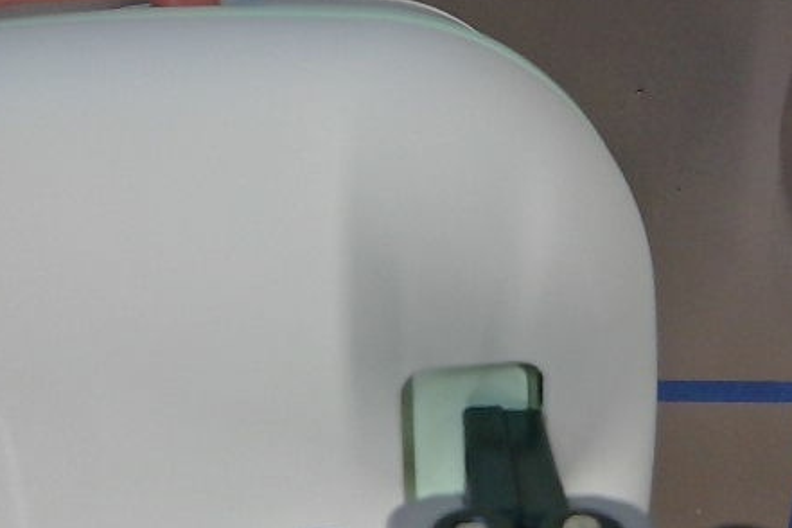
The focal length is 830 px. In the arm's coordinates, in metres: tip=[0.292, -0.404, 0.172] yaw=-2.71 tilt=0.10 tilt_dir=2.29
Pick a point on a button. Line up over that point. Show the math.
Button: pixel (448, 421)
Going straight down, the gripper lands at: (459, 226)
Error right in the image ~ -0.010 m
Error up in the image ~ 0.003 m
Image right, in the arm's axes = (cos(yaw), sin(yaw)) = (cos(-2.71), sin(-2.71)) = (-0.908, -0.418)
Image up, in the arm's axes = (-sin(yaw), cos(yaw)) = (0.418, -0.908)
Move = error right * image right + error up * image up = -0.010 * (-0.908, -0.418) + 0.003 * (0.418, -0.908) = (0.010, 0.001) m
Goal = tip + move = (0.292, -0.404) + (0.010, 0.001) = (0.302, -0.403) m
Distance to move = sqrt(0.010**2 + 0.001**2) = 0.010 m
Lined up before the move (within 0.02 m)? 0.010 < 0.02, so yes
